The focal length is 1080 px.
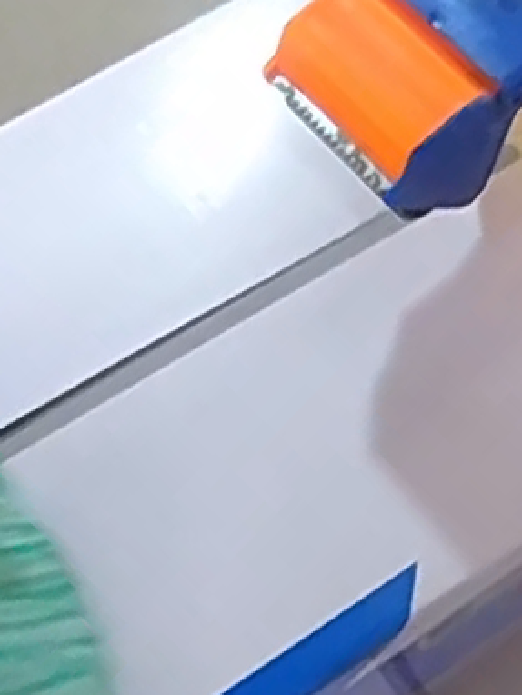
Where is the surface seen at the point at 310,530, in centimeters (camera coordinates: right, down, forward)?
(1.6, 5.6, 33.3)

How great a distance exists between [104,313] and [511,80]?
0.654 ft

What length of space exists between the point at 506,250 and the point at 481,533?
9.8 centimetres

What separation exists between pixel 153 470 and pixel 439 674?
0.30 metres

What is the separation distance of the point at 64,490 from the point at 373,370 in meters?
0.10

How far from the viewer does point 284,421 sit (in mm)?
345

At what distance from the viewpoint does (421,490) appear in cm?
32.2

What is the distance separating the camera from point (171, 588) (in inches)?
12.54

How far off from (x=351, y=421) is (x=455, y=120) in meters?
0.11

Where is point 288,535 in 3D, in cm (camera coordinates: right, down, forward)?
(0.9, 5.8, 33.2)

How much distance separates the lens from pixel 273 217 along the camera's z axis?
0.42 m

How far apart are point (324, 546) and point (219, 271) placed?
135 millimetres

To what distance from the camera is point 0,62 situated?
1.17 meters

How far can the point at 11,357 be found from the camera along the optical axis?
403 mm

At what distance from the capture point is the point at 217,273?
16.70 inches

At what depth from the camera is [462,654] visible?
22.54 inches

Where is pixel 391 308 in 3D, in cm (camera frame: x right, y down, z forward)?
(4.4, -1.3, 35.6)

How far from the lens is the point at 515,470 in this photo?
1.065 ft
